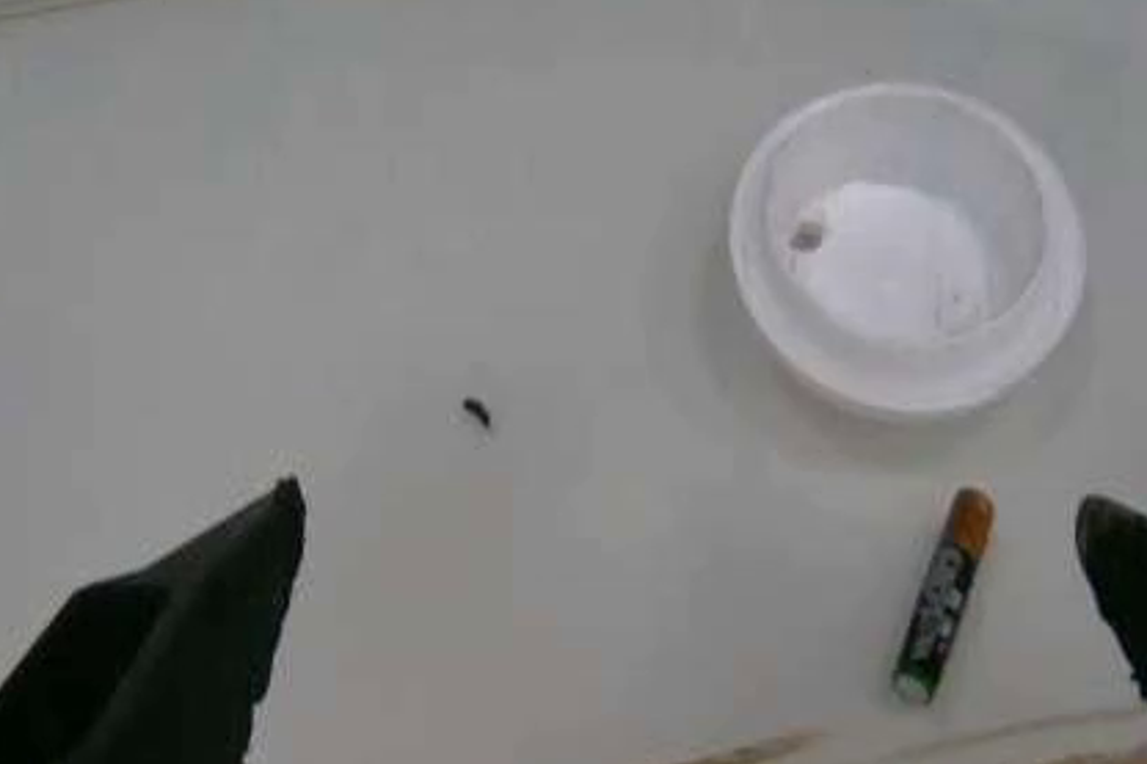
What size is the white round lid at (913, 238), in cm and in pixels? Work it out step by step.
Actual size ≈ 8.6 cm
Endpoints: (788, 364), (1018, 133)
Size in the image = √((1018 − 788)² + (364 − 133)²) = 326 px
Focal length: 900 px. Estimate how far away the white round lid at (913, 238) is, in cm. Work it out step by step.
Distance from the camera = focal length × actual size ÷ size in the image = 900 × 8.6 ÷ 326 = 23.7 cm
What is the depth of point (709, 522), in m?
0.218
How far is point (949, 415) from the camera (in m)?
0.216
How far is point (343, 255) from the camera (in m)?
0.279
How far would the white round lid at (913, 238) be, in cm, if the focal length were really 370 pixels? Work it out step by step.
Distance from the camera = focal length × actual size ÷ size in the image = 370 × 8.6 ÷ 326 = 9.8 cm
